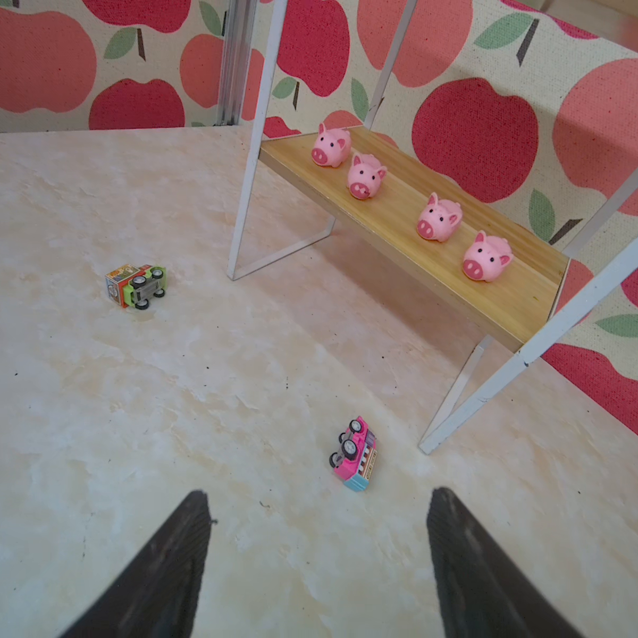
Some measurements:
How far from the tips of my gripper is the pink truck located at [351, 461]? 22.1 cm.
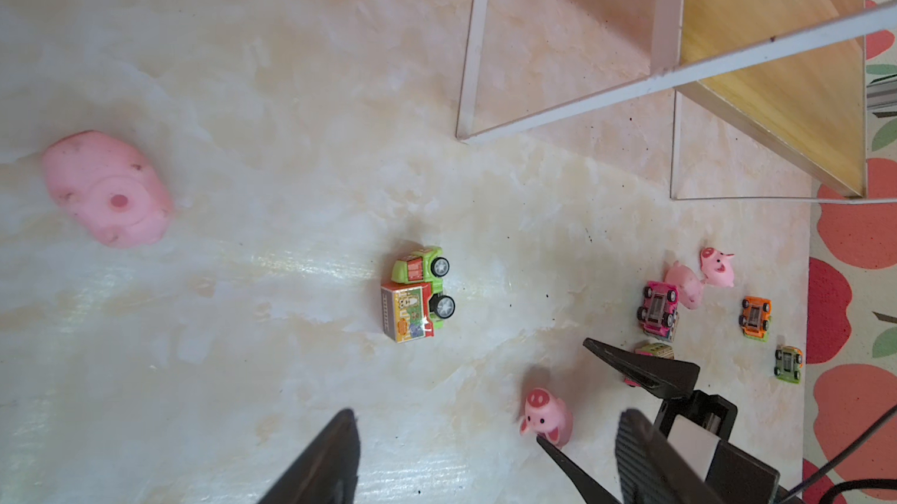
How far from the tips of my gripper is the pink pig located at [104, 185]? 17.4 cm.
